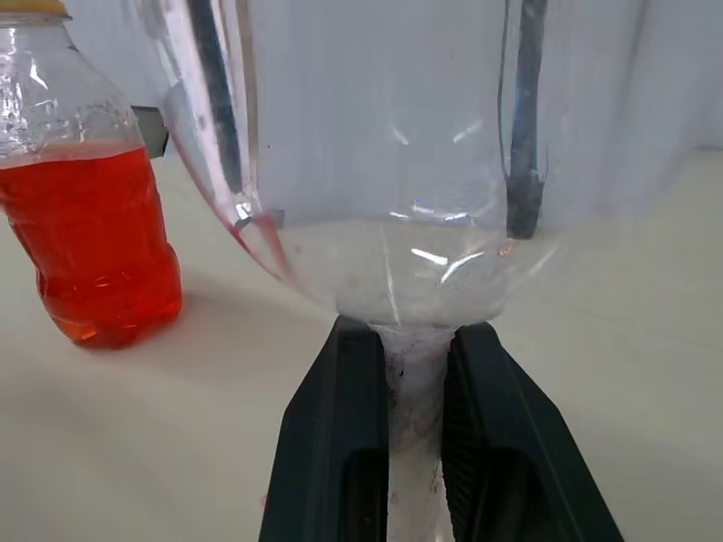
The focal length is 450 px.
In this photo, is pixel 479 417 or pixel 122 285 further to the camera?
pixel 122 285

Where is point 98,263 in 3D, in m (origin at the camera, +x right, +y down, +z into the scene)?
(-0.121, -0.005, 0.208)

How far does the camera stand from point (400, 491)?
0.080 metres

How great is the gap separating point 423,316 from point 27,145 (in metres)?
0.189

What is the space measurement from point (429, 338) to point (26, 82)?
7.94 inches

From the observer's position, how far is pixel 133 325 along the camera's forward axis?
0.225m

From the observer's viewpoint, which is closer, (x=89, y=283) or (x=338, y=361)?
(x=338, y=361)

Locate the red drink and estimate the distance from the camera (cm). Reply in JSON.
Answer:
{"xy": [96, 233], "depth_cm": 20.2}

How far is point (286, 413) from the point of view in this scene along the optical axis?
0.212 ft

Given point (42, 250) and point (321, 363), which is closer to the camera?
point (321, 363)

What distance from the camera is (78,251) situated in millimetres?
203

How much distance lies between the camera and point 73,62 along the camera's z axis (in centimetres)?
18.9

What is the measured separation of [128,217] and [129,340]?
63mm

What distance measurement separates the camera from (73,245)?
0.202m

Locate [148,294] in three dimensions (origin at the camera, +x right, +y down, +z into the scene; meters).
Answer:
(-0.105, 0.011, 0.226)

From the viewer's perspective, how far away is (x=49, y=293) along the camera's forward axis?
0.706 feet

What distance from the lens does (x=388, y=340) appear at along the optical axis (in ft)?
0.244

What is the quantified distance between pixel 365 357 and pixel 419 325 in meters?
0.011
